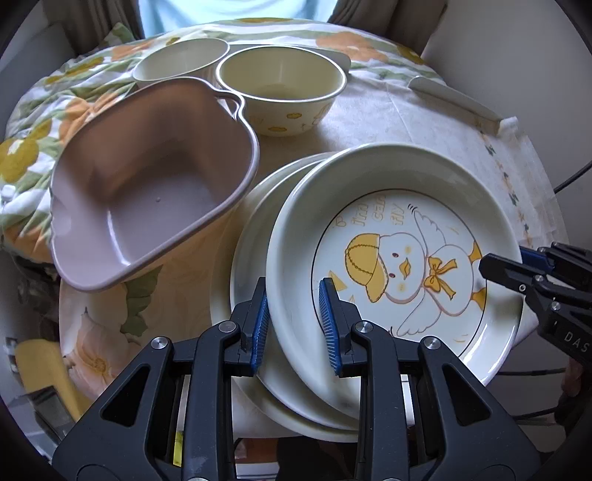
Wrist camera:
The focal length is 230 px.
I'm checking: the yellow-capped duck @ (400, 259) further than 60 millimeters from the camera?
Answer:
Yes.
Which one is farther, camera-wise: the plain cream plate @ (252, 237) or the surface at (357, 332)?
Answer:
Between the plain cream plate @ (252, 237) and the surface at (357, 332), the more distant from the lens is the plain cream plate @ (252, 237).
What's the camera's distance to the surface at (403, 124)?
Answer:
Looking through the camera, the surface at (403, 124) is about 240 millimeters away.
